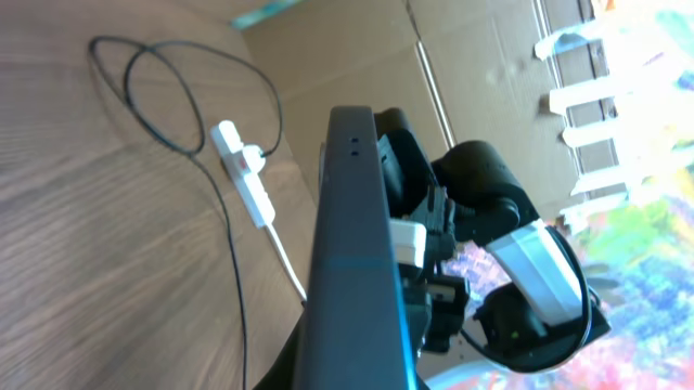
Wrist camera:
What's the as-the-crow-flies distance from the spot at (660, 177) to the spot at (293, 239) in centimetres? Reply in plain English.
In the real scene, the spot at (660, 177) and the spot at (293, 239) are separated by 101.7 cm, point to point.
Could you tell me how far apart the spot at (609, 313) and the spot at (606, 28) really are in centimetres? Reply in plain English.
The spot at (609, 313) and the spot at (606, 28) sit about 84.2 cm from each other.
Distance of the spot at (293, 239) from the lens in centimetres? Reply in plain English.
The spot at (293, 239) is at a depth of 83.1 cm.
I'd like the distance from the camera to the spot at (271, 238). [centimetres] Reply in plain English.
The distance from the camera to the spot at (271, 238) is 72.3 cm.
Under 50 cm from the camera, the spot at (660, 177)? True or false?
False.
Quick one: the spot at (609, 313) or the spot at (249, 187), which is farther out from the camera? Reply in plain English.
Of the pair the spot at (249, 187) and the spot at (609, 313), the one farther out is the spot at (609, 313).
